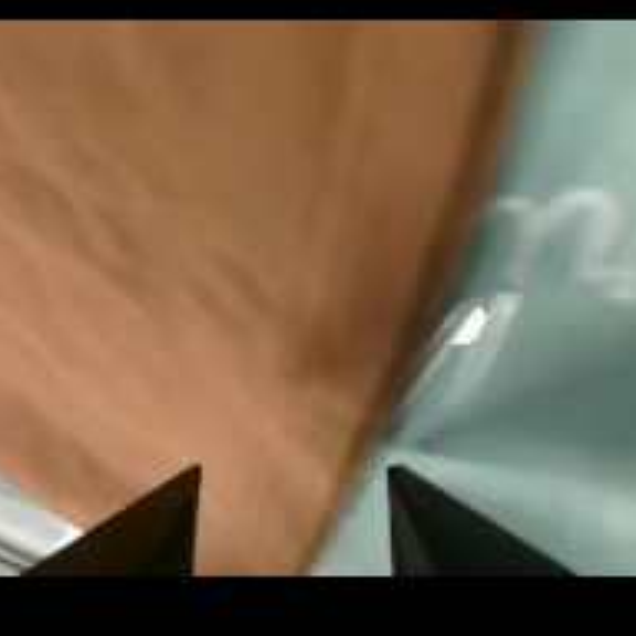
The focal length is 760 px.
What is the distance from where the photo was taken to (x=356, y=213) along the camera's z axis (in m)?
0.148

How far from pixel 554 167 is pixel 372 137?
32 mm

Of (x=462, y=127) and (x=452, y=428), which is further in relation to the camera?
(x=452, y=428)

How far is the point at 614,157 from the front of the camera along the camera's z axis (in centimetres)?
11.9

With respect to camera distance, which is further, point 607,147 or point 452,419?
point 452,419

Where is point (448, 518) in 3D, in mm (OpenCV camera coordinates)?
(27, 42, 158)

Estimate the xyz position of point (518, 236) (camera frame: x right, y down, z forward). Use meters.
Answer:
(0.035, -0.014, 0.135)

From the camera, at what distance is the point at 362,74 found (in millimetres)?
130

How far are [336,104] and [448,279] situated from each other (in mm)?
40

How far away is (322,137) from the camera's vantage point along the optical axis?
0.463 feet

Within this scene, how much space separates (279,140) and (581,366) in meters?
0.071

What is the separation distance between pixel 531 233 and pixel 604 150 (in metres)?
0.019

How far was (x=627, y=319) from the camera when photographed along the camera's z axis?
0.135m

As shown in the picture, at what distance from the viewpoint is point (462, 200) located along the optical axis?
0.135 m

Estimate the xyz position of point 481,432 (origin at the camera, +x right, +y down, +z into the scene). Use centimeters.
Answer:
(3.7, 2.6, 17.0)

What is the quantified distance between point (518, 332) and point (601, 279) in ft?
0.068

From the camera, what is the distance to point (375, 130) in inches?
5.30

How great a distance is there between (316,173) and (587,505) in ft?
0.304

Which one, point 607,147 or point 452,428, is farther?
point 452,428

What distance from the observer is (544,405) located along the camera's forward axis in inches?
6.15

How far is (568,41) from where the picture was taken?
113 millimetres
